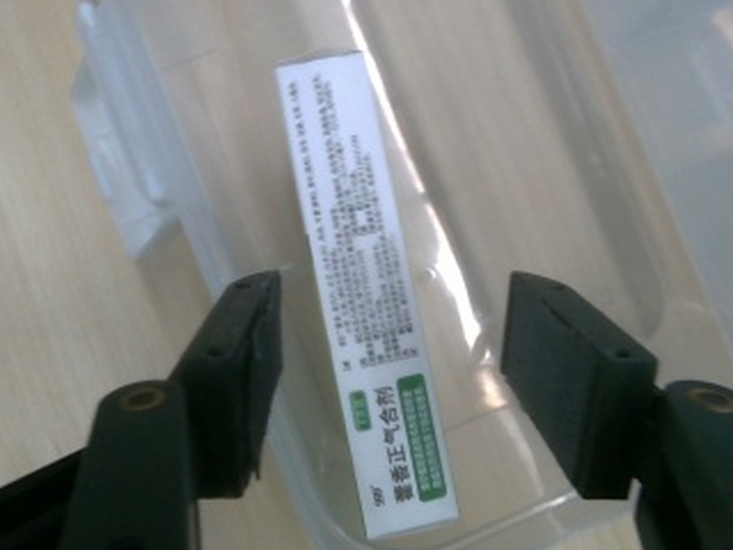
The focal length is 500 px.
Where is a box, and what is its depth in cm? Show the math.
Location: (367, 299)
Edge pixels: (322, 303), (411, 285)
Apparent size = √((411 − 322)² + (303 − 285)²) = 91 px
True size ≈ 2.7 cm
Distance from the camera = focal length × true size ÷ apparent size = 500 × 2.7 ÷ 91 = 14.8 cm
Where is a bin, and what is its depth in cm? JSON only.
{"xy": [571, 147], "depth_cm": 24.6}
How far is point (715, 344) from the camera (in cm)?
24.7
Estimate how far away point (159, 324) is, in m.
0.24
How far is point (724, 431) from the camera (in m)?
0.06
